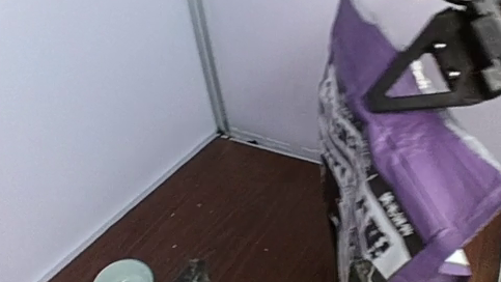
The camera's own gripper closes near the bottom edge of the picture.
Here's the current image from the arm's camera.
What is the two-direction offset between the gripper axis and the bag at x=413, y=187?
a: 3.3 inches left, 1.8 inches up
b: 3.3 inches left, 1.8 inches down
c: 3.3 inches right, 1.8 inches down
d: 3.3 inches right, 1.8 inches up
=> c: 3.3 inches right, 1.8 inches down
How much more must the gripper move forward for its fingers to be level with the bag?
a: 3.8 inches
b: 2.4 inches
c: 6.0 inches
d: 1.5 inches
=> a: 3.8 inches
